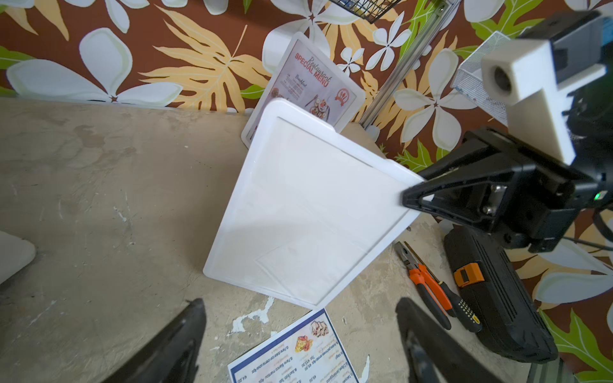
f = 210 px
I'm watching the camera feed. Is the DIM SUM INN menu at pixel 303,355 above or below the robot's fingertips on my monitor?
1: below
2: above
1
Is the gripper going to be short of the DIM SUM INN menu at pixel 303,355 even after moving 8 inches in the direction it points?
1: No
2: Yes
1
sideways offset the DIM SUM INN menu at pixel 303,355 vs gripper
0.1 inches left
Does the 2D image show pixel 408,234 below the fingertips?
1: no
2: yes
1
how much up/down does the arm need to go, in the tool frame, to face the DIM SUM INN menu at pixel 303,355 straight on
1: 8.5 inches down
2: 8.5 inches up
1
